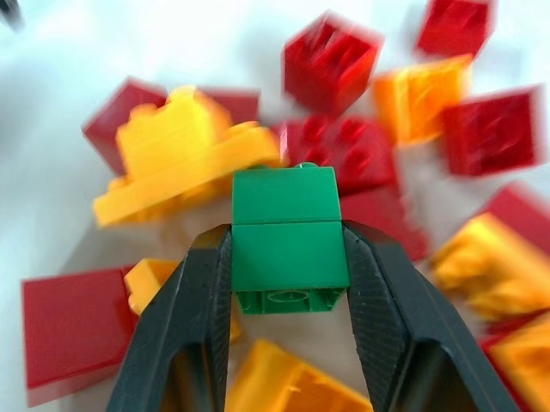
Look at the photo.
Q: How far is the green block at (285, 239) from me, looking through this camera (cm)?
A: 9.1 cm.
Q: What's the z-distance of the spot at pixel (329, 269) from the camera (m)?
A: 0.087 m.
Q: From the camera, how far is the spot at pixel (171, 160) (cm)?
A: 10.5 cm.
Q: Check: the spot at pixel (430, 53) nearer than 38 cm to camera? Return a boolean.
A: True
